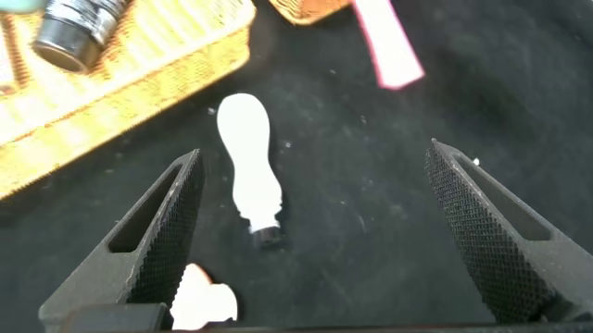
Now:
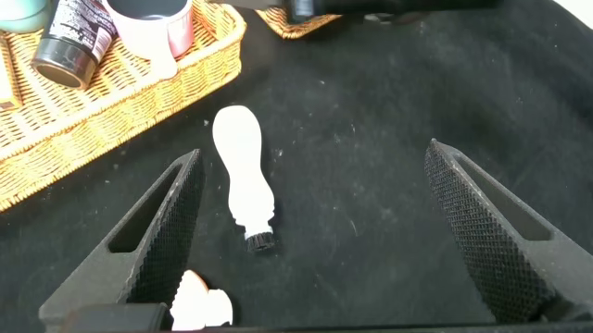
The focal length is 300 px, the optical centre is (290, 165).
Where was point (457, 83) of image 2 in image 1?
[473, 75]
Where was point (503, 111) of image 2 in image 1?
[520, 105]
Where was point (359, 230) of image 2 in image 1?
[367, 226]
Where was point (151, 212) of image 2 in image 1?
on the gripper
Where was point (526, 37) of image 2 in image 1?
[547, 28]
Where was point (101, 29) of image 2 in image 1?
[104, 10]
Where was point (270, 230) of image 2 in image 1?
[276, 225]
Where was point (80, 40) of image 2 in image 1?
[81, 22]
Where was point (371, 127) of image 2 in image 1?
[382, 119]
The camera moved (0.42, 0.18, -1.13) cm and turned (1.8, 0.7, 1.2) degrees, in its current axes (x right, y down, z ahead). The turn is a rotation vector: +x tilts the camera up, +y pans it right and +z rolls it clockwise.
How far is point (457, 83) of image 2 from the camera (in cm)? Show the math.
Match in image 1: (473, 75)
Lens distortion: small
Corrected for the turn = (473, 75) rotated by (-1.8, -0.7, -1.2) degrees = (465, 82)
Parallax in x = 465 - 457 = 8 px, too small to triangulate
Depth by eye: about 44.5 cm
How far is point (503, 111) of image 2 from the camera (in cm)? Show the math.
Match in image 1: (520, 105)
Lens distortion: small
Corrected for the turn = (520, 105) rotated by (-1.8, -0.7, -1.2) degrees = (512, 111)
Parallax in x = 512 - 503 = 9 px, too small to triangulate
Depth by eye: about 43.5 cm
